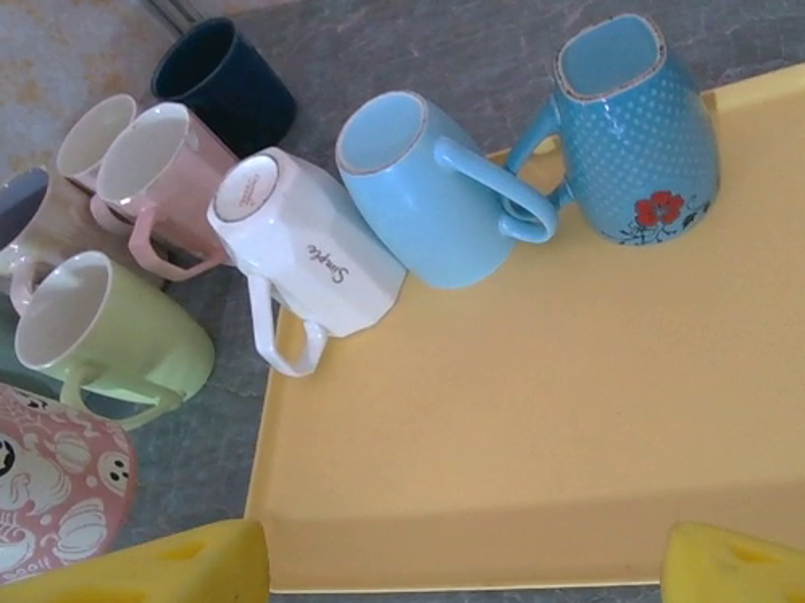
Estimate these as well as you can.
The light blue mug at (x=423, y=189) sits 25.9 centimeters from the gripper's fingertips.
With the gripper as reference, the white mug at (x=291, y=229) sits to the left.
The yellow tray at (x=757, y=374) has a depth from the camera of 30.0 centimeters.
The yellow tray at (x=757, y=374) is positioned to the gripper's right.
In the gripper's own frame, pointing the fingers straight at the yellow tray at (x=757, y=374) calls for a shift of 13.9 centimeters to the right and 8.5 centimeters down.
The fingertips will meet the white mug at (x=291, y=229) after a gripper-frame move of 9.4 centimeters to the left, 3.6 centimeters down and 25.8 centimeters forward.
